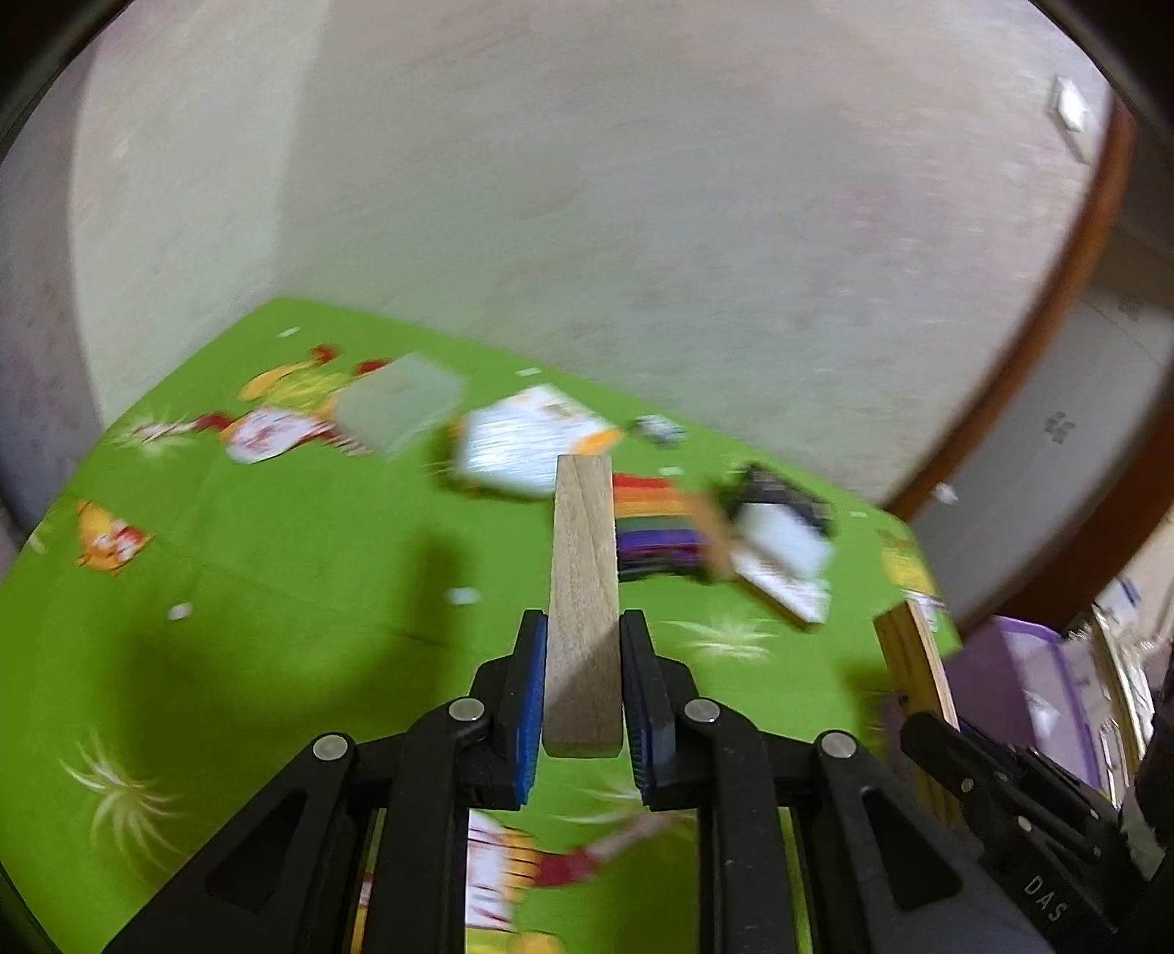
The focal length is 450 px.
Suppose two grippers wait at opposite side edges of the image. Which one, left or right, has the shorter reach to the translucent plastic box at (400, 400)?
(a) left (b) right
(a) left

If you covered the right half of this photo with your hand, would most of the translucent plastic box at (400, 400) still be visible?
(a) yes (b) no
(a) yes

